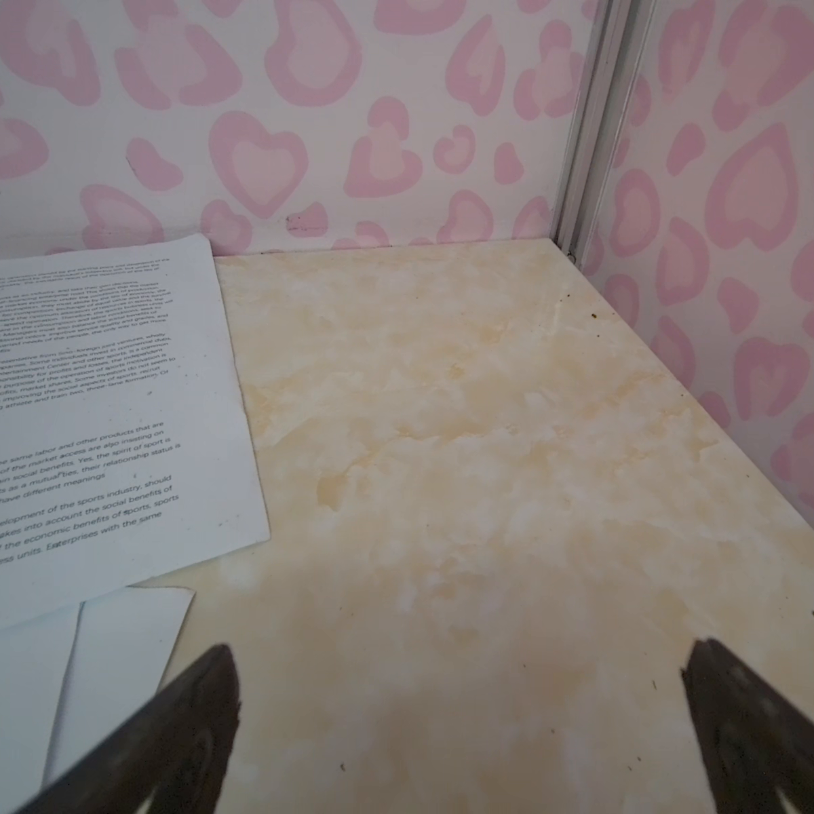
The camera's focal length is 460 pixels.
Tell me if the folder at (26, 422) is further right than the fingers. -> no
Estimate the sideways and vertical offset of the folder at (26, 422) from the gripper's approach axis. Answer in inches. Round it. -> left by 9 inches, down by 1 inch
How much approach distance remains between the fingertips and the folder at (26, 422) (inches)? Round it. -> around 6 inches
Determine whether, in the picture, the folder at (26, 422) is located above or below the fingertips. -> above
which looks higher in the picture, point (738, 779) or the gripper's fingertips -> the gripper's fingertips
